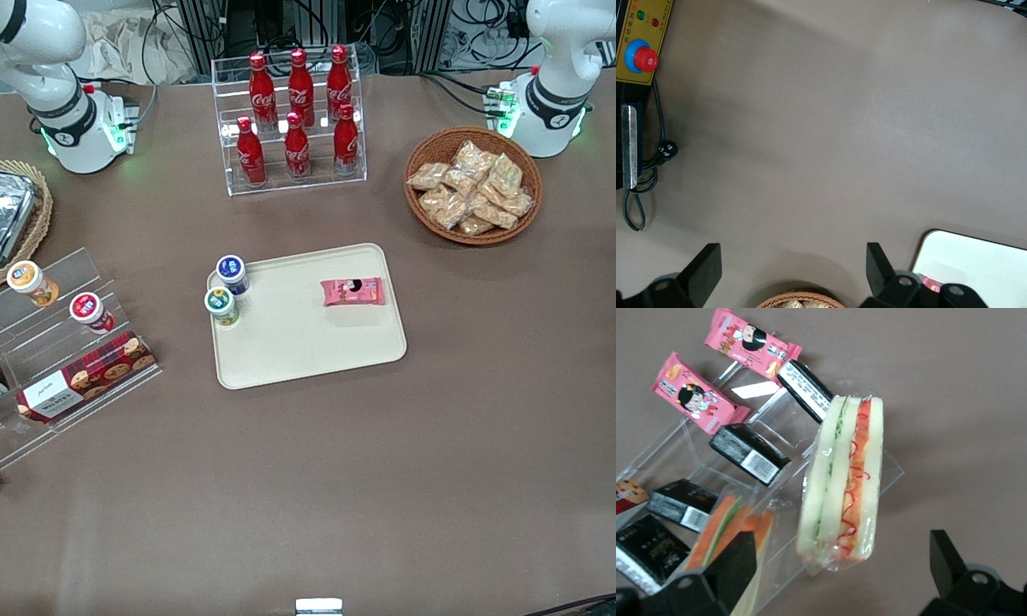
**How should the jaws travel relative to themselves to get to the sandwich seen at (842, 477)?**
left 0.7 centimetres, up 1.1 centimetres, forward 6.6 centimetres

